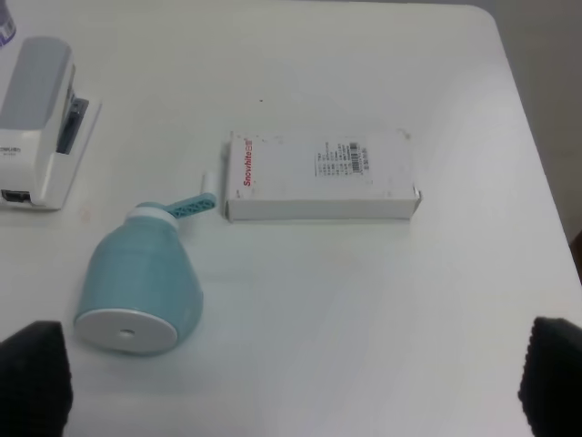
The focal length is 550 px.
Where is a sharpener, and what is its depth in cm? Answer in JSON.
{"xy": [141, 287], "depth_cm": 31.7}
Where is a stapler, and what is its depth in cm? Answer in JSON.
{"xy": [36, 109], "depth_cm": 41.7}
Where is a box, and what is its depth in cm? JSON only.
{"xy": [323, 174], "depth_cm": 44.6}
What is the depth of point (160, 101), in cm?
53.3
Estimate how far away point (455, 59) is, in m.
0.577
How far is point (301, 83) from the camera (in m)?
0.553
